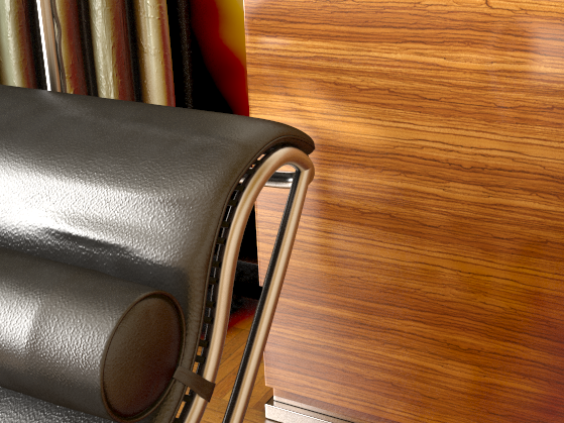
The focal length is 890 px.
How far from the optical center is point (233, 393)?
1072 mm

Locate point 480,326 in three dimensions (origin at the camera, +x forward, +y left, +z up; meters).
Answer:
(1.53, -0.34, -0.20)

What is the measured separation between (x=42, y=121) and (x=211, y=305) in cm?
34

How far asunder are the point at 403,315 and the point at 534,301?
0.81 feet

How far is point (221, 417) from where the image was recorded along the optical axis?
1893mm

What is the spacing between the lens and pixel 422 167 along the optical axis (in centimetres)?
147

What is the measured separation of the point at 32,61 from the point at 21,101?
0.74 meters

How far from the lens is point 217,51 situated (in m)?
2.14

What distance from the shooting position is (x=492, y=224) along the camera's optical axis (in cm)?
144

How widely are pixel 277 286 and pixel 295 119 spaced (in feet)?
1.75

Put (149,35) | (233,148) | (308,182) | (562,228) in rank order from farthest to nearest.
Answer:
(149,35)
(562,228)
(308,182)
(233,148)

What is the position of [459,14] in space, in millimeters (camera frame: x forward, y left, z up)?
(1340, -274, 303)

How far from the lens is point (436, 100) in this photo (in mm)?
1413

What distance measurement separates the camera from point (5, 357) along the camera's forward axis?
91 centimetres

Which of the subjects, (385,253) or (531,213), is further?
(385,253)

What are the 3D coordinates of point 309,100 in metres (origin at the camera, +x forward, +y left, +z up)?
(1.54, -0.05, 0.19)

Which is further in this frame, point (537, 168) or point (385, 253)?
point (385, 253)

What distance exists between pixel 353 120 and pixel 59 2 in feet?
2.36

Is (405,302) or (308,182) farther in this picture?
(405,302)

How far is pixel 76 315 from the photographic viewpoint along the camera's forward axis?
886 mm

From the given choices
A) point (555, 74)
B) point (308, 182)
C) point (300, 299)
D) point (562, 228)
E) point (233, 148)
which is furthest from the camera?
point (300, 299)

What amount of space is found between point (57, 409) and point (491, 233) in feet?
2.48

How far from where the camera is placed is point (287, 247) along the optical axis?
1100 millimetres
